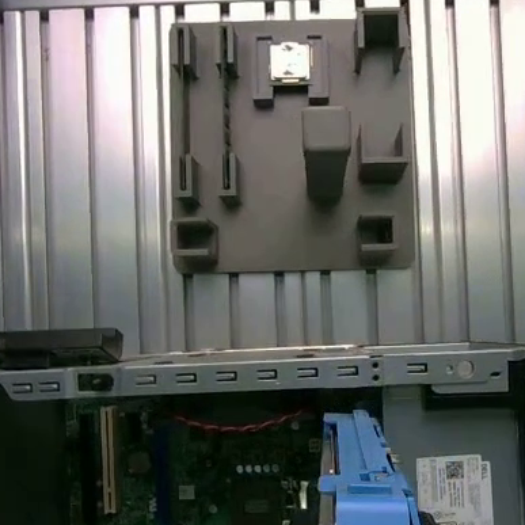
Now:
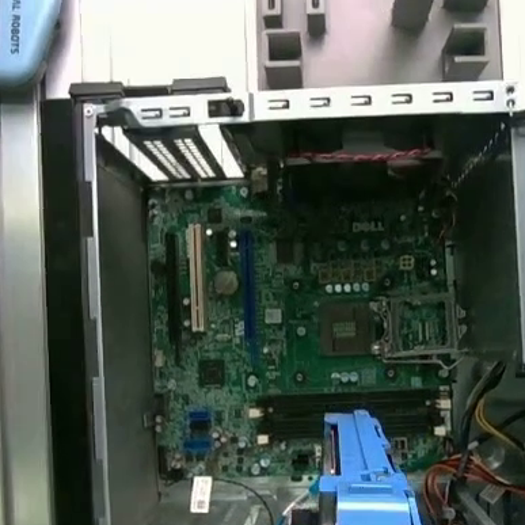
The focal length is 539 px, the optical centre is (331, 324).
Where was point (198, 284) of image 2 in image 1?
[110, 466]
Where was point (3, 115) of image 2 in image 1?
out of view
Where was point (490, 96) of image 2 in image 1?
[355, 372]
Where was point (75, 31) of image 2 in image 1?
out of view
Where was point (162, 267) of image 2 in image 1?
[76, 445]
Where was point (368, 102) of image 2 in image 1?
[233, 378]
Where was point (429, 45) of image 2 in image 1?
[345, 215]
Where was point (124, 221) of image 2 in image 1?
[30, 418]
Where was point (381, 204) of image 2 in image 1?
hidden
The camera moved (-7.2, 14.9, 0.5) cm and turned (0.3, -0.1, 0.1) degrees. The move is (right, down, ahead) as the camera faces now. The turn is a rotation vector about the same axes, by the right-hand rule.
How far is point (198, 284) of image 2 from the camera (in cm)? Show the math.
In image 1: (110, 466)
Lens distortion: small
Without the rotation = (110, 466) rotated by (-0.3, 0.1, -0.1) degrees = (111, 469)
Parallax in y = 469 − 284 = 185 px
Pixels from centre = 469 − 324 = 145 px
Depth = (focal length × move down − pixels from centre × move ahead) / parallax = (539 × 14.9 − 145 × 0.5) / 185 = (8031.1 − 72.5) / 185 = 7958.6 / 185 = 43.0 cm
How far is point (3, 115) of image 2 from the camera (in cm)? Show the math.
In image 1: out of view, so can't triangulate
Estimated depth ≈ 45.8 cm
